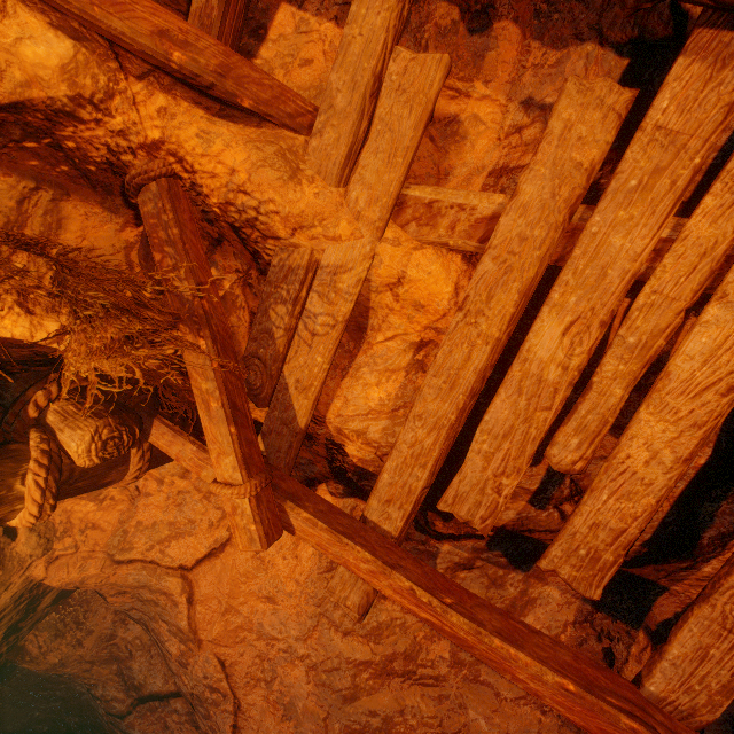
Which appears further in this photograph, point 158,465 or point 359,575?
point 158,465

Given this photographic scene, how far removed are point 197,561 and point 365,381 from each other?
75.0 inches

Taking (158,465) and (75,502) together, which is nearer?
(158,465)

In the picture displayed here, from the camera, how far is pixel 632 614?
6.93 feet

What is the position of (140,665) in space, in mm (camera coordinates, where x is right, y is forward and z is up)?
(-1996, 3234, -2633)

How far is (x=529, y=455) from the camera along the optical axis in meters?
1.58

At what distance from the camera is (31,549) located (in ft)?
8.28

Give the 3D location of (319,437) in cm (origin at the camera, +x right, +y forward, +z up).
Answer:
(-28, 217, -42)

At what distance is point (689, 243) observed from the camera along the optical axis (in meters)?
1.30

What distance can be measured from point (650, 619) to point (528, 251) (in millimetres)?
2231

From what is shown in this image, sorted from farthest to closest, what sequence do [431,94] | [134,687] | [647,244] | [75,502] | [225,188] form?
[134,687]
[75,502]
[225,188]
[431,94]
[647,244]

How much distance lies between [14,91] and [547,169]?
2.13 meters

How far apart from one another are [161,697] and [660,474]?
4156 millimetres

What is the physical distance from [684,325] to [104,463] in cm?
307

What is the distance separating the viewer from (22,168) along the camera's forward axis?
169cm

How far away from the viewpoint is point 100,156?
1.70 metres

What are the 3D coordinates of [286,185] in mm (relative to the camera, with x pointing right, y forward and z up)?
(-370, 1682, 833)

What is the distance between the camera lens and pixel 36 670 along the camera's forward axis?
3.07 m

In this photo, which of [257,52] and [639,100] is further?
[257,52]

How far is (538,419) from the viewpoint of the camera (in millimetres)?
1546

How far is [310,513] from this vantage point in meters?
1.81

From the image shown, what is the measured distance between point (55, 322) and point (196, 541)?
1.75 meters

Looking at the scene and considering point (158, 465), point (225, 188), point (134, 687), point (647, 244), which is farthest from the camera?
point (134, 687)
